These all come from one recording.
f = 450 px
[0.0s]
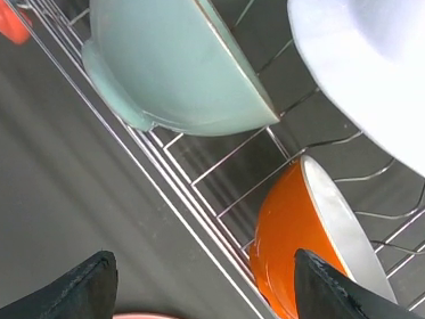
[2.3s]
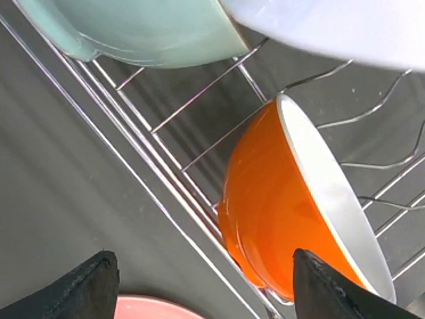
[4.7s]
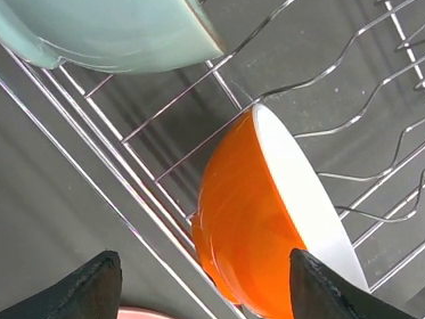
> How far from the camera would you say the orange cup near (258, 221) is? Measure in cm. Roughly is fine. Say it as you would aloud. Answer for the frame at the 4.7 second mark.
nineteen centimetres
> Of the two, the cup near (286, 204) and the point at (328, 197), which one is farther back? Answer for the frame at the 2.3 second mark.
the point at (328, 197)
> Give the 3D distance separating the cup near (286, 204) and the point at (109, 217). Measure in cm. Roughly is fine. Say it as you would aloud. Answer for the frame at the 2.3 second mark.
fourteen centimetres
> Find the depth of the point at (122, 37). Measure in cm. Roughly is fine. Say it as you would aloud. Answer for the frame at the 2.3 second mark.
fifteen centimetres
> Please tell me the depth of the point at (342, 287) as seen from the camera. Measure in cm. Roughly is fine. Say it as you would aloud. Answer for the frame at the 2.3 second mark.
ten centimetres
